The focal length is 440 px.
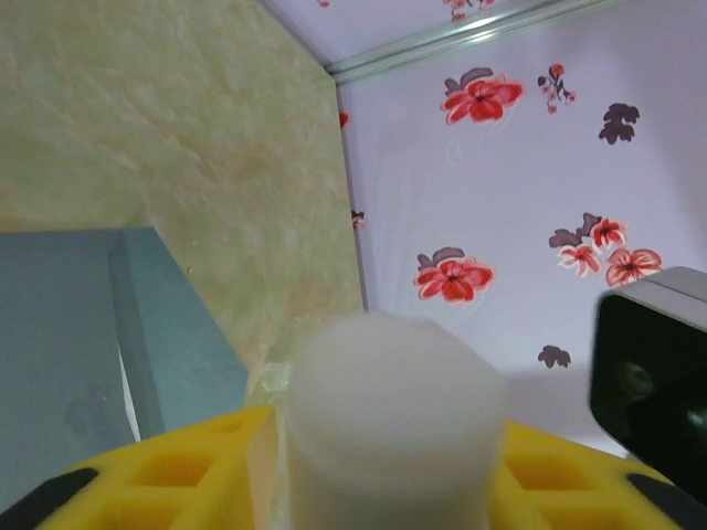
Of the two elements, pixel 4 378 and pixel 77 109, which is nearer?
pixel 4 378

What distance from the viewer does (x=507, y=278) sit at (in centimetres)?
64.4

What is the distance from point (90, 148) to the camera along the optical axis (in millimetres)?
266

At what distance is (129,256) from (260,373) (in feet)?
0.547

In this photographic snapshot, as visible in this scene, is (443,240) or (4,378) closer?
(4,378)

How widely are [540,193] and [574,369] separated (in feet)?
0.839

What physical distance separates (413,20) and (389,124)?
0.153m

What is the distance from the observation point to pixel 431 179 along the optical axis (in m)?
0.686

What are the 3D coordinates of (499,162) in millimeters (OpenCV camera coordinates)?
(220, -153, 650)

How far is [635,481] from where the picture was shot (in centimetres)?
6.2

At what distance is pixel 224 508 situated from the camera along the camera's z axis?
0.061 m

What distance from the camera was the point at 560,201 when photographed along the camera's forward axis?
0.621 metres

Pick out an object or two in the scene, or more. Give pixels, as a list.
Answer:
- white cylindrical stick (387, 415)

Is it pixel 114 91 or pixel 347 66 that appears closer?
pixel 114 91

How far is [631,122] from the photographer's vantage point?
0.590m

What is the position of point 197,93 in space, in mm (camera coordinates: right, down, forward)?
(-134, -147, 369)

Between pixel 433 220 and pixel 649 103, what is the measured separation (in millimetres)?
328

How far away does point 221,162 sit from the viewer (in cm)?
38.8
